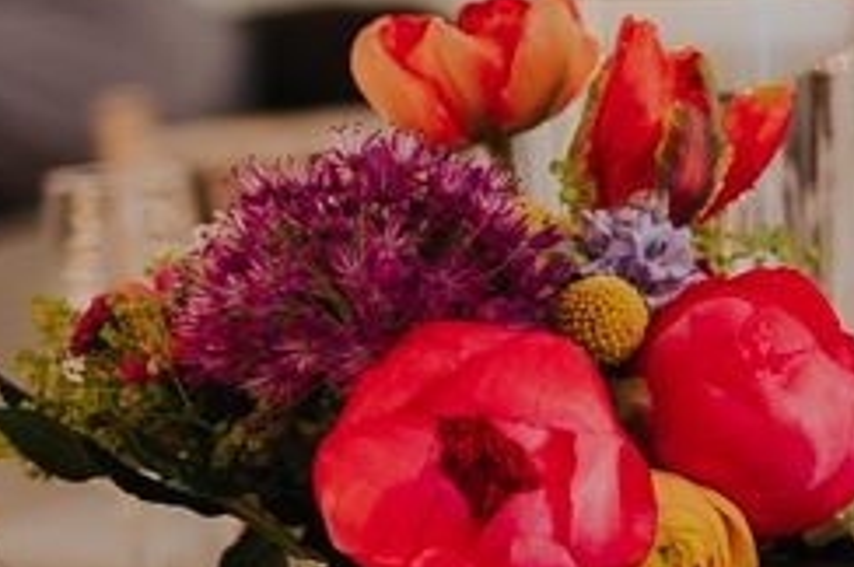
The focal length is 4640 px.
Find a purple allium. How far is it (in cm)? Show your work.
Position in the image: (358, 264)
Endpoints: (173, 320), (537, 215)
Span in pixels = √((537 - 173)² + (320 - 215)²) = 379 px
Actual span ≈ 8.5 cm
Depth = focal length · actual span / span in pixels = 4640 · 8.5 / 379 = 104.1 cm
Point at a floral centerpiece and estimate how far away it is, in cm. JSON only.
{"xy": [502, 533], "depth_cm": 99.5}
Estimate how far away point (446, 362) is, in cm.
100.8
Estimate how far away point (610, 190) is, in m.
1.10
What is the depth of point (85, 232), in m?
1.51
